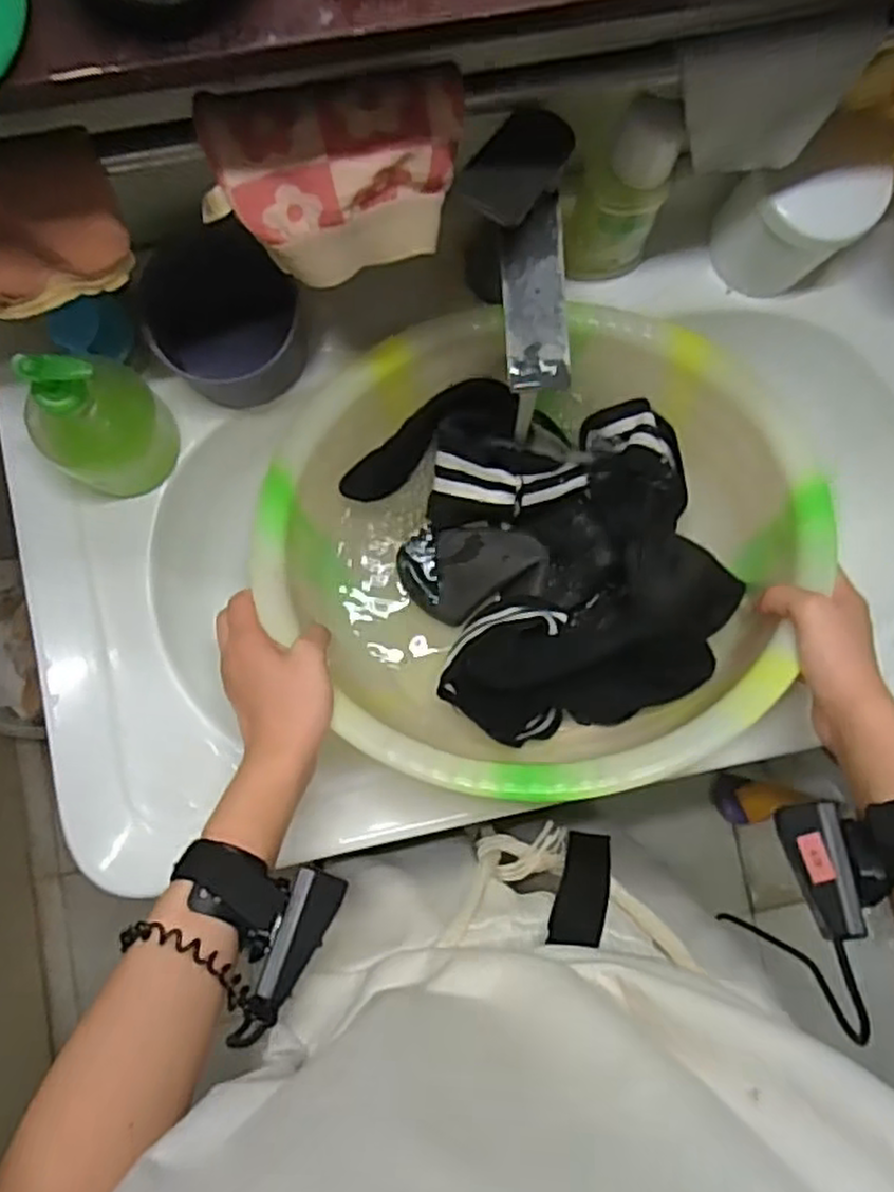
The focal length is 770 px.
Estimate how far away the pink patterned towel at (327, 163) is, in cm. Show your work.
Edges: (194, 127), (463, 127)
Real size ≈ 13.7 cm
Size in pixels = 463 − 194 = 269 px
Distance = focal length × real size / size in pixels = 770 × 13.7 / 269 = 39.2 cm
